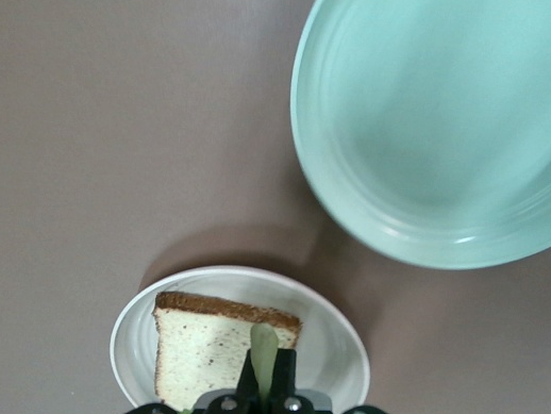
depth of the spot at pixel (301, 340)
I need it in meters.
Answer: 0.317
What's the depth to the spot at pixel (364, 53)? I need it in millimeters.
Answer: 220
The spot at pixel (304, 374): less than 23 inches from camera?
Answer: Yes.
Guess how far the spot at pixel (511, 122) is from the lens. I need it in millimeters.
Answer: 228
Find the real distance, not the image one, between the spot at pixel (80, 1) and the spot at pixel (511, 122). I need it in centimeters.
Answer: 25.1
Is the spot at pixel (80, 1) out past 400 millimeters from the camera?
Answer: No.
